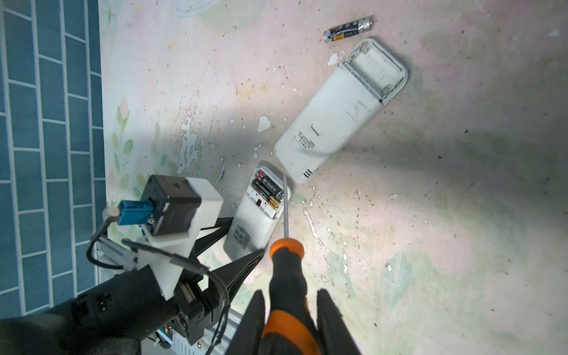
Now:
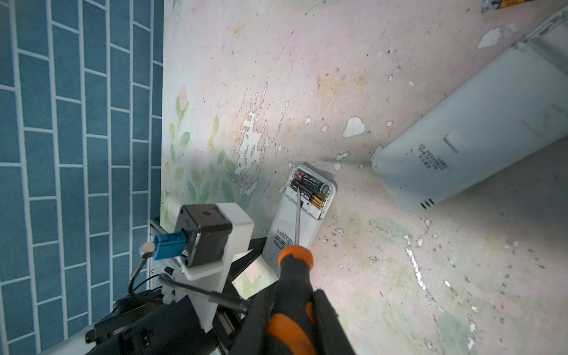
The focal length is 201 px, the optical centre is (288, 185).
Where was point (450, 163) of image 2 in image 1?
[316, 143]
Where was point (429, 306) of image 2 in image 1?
[321, 249]
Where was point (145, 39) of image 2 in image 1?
[80, 50]
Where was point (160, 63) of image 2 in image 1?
[98, 74]
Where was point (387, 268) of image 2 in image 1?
[294, 228]
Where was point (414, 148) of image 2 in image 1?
[296, 134]
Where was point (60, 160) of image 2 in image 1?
out of view
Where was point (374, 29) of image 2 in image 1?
[269, 50]
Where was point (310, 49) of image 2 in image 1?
[228, 63]
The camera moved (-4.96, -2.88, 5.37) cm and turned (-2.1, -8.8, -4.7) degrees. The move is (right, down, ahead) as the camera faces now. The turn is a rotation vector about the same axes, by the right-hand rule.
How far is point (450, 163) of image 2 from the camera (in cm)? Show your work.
In image 1: (316, 143)
Lens distortion: small
With the camera's turn undone = (316, 143) rotated by (2.1, 8.8, 4.7) degrees = (353, 137)
Parallax in x = 353 − 450 = -97 px
Pixels from centre = 353 − 288 = 65 px
Depth = (focal length × move right − pixels from centre × move ahead) / parallax = (201 × (-4.96) − 65 × 5.37) / (-97) = (-996.96 − 349.05) / (-97) = -1346.01 / (-97) = 13.9 cm
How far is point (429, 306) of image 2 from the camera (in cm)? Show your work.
In image 1: (321, 249)
Lens distortion: small, but non-square pixels can throw off triangulation
Depth by eye ≈ 16.1 cm
